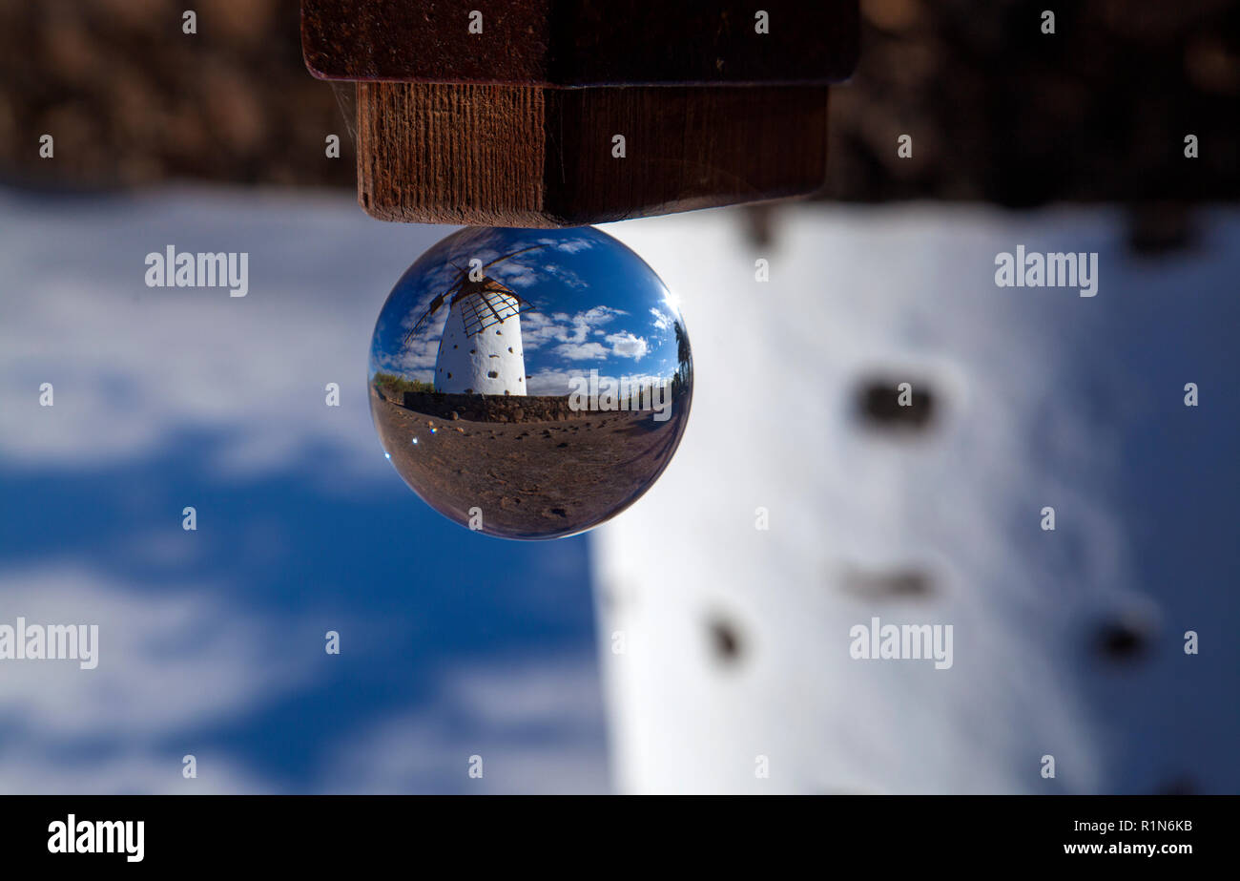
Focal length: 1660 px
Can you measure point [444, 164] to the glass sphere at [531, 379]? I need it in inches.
Approximately 2.3 inches.

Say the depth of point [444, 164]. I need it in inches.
Approximately 16.1 inches.

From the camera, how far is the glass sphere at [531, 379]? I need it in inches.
Approximately 15.8 inches.

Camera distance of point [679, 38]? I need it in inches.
Approximately 16.1 inches.

